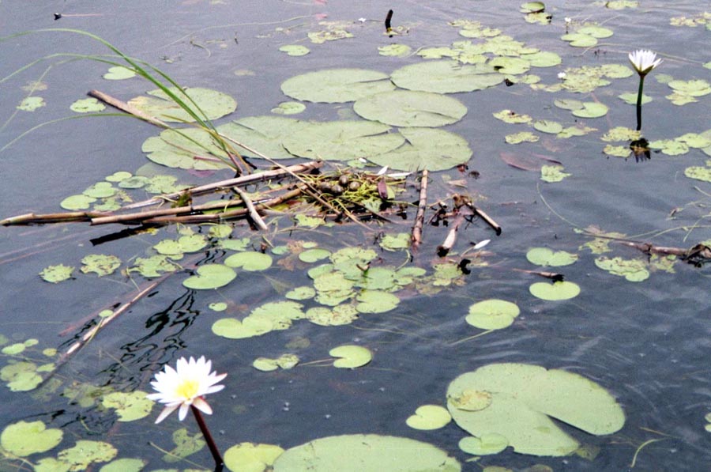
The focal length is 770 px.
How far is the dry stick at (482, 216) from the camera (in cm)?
419.5
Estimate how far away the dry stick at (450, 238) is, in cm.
402.7
